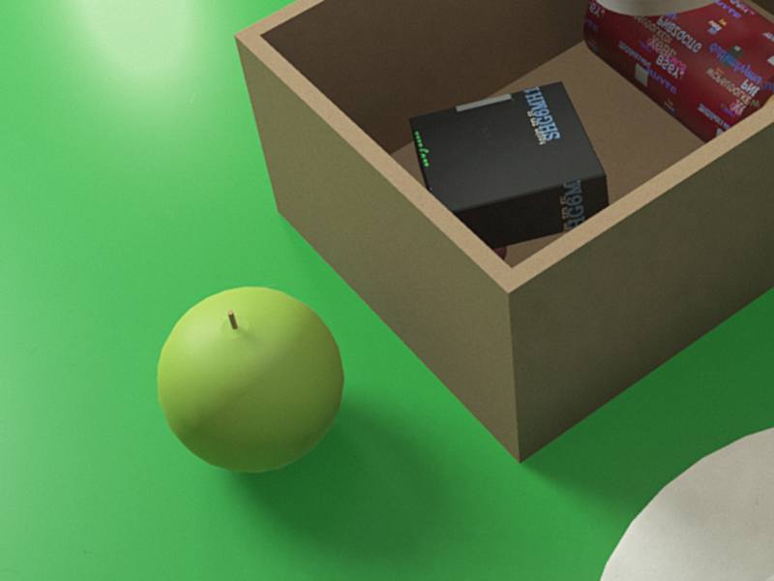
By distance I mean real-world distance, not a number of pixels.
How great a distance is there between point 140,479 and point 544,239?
0.228 meters

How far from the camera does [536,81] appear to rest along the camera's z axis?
0.775 metres

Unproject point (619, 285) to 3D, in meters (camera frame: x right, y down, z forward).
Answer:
(0.096, -0.002, 0.582)

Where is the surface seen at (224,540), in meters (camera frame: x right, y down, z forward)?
(-0.071, 0.109, 0.618)

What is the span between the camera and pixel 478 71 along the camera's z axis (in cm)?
75.3

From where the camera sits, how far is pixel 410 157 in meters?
0.749

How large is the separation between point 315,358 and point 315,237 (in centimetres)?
12.1

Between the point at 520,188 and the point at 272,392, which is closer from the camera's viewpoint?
the point at 272,392

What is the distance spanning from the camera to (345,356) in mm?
674

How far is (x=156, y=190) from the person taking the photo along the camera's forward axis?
75.9cm

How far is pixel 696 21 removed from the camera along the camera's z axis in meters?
0.676

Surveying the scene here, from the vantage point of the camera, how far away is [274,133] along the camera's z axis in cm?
67.3

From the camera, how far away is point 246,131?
78.0 centimetres

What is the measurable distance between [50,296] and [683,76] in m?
0.332

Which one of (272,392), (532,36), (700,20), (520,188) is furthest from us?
(532,36)

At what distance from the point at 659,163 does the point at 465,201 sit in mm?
147

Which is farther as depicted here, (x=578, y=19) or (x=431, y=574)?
(x=578, y=19)
